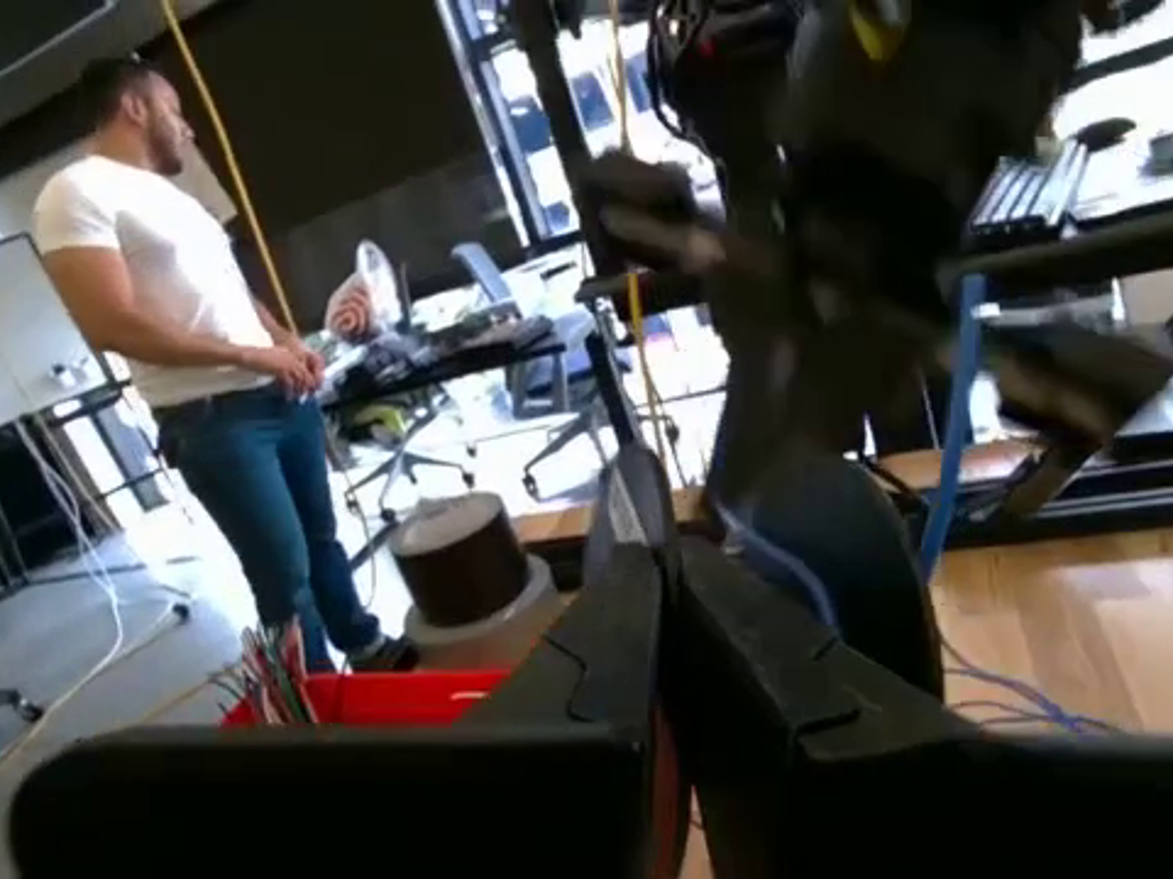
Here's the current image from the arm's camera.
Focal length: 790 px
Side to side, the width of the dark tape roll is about 97 mm.
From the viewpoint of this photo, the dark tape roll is 641 mm away.
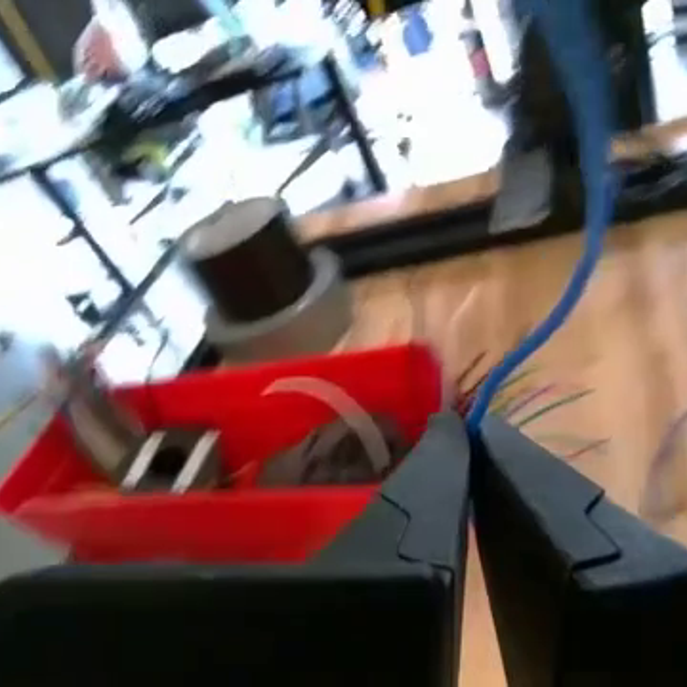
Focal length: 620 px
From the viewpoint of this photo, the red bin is 325 mm away.
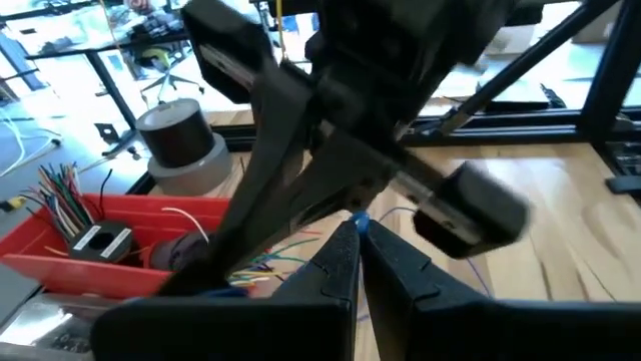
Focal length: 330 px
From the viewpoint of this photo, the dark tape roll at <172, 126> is 494 mm away.
